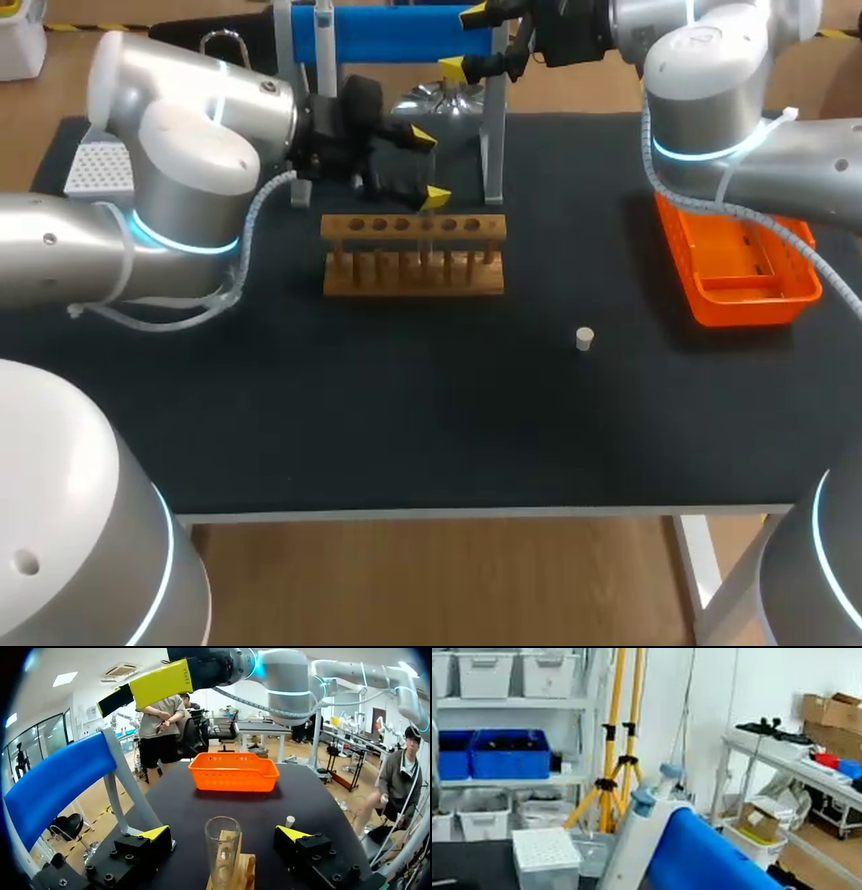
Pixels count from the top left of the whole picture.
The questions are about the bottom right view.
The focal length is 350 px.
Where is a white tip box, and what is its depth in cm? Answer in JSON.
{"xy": [547, 862], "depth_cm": 56.1}
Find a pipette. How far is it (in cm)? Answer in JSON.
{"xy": [624, 876], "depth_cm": 29.2}
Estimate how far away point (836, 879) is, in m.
2.023
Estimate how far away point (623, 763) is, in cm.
204.7
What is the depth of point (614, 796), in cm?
187.6
